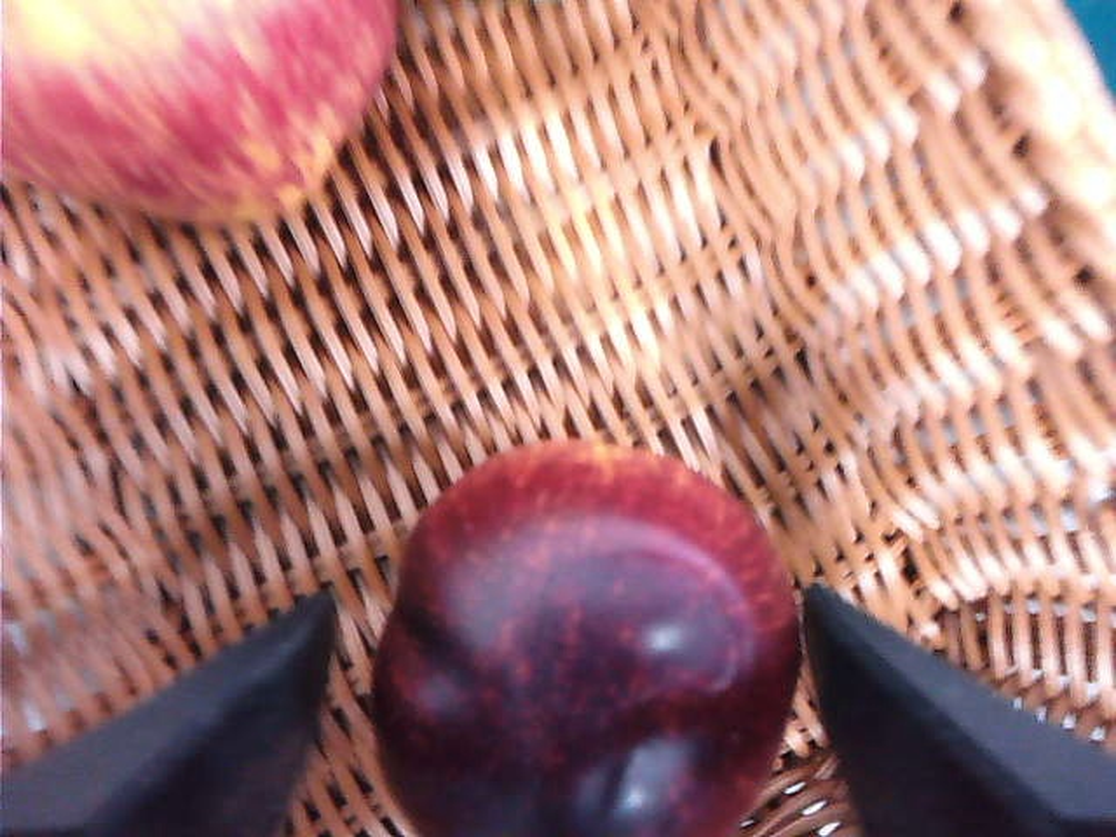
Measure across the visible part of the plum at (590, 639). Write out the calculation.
Real size ≈ 5.4 cm
Edges: (381, 639), (799, 639)
Apparent size = 799 − 381 = 418 px
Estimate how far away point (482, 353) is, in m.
0.154
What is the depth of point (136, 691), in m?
0.135
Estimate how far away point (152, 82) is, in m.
0.097
